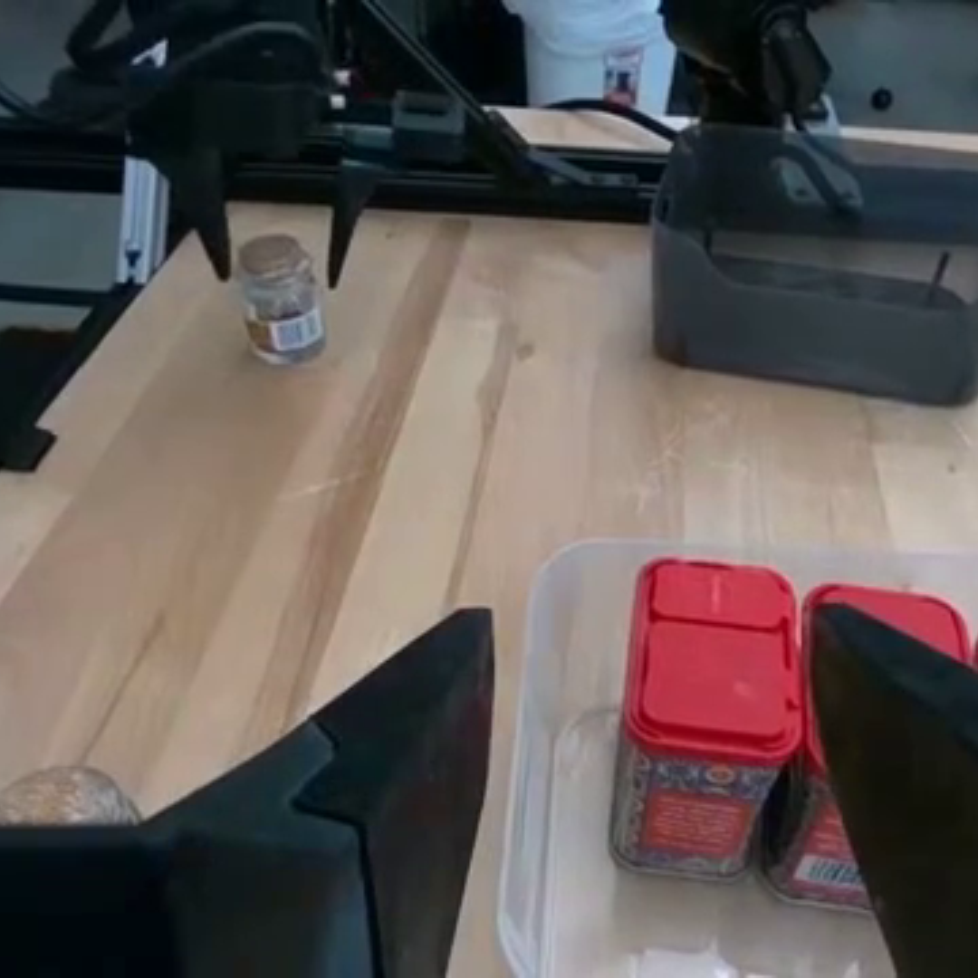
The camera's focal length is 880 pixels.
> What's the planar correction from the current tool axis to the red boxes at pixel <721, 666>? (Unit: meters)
right by 0.033 m; down by 0.075 m
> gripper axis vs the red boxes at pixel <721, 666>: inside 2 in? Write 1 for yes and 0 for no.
0
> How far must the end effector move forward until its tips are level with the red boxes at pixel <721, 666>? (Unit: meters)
0.114 m
